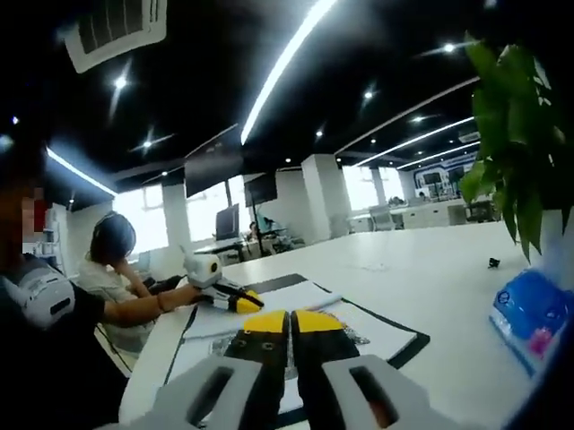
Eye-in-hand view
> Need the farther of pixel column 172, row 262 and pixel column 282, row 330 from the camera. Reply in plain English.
That's pixel column 172, row 262.
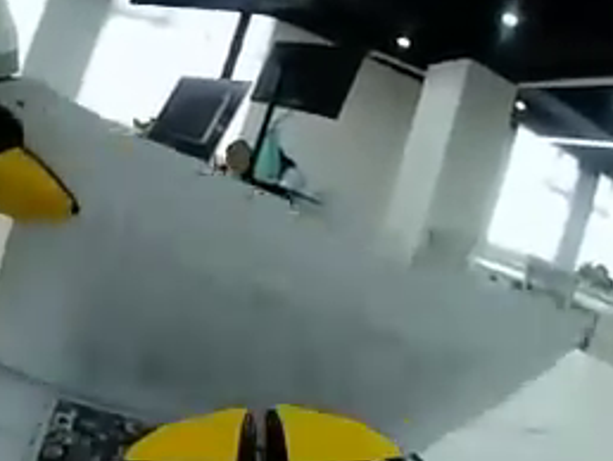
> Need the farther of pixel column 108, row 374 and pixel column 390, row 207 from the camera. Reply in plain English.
That's pixel column 390, row 207.
